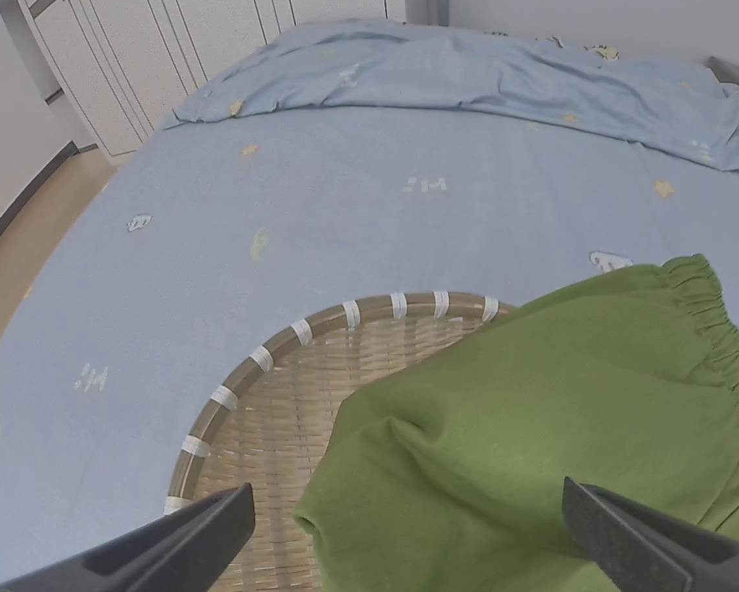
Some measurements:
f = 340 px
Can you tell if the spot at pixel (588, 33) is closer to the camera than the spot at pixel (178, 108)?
No
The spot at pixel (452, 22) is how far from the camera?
1163 mm
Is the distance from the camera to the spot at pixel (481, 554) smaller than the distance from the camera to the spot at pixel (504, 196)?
Yes
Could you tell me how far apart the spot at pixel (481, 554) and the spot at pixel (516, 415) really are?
67 mm
